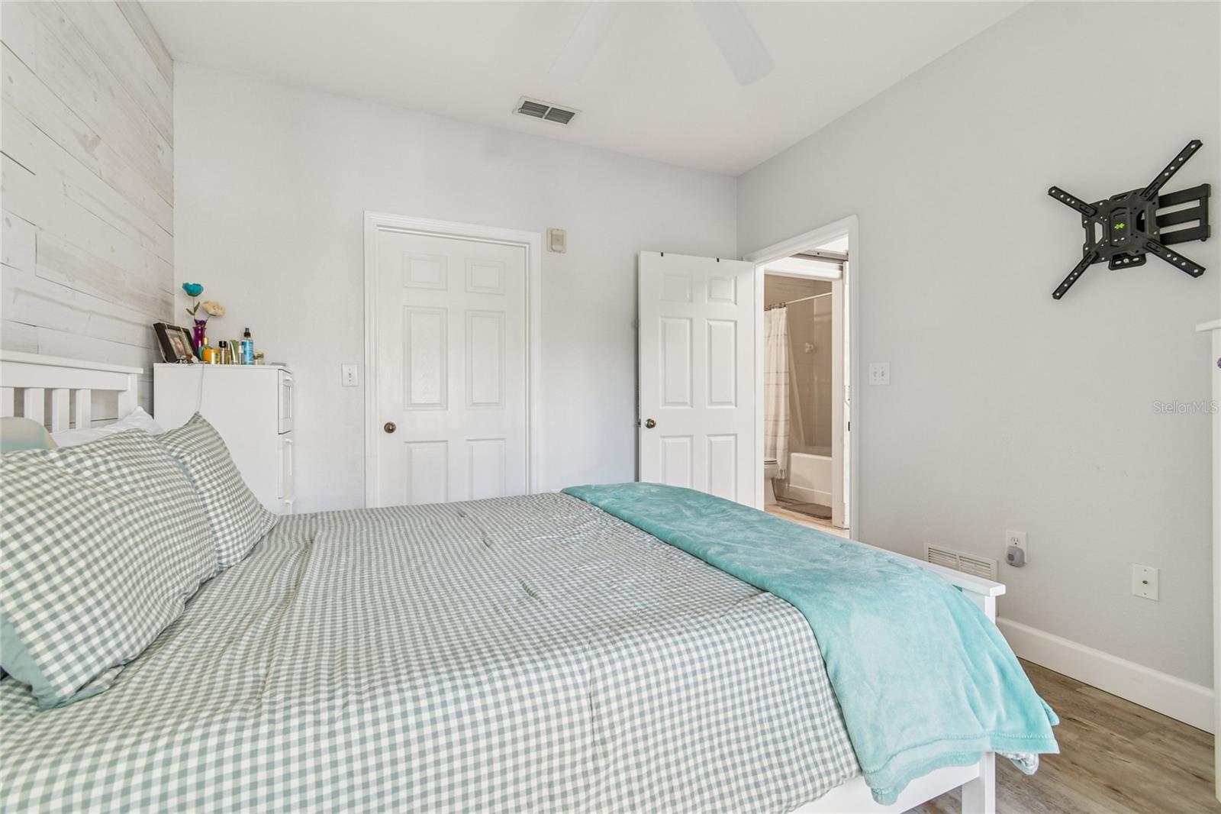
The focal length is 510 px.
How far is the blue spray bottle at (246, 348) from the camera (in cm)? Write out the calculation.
Opposite edges: (245, 327), (248, 364)
Physical size ~ 18.2 cm
Size in the image = sqrt((248 - 245)**2 + (364 - 327)**2) = 37 px
Distance = focal length * physical size / size in the image = 510 * 18.2 / 37 = 250.9 cm
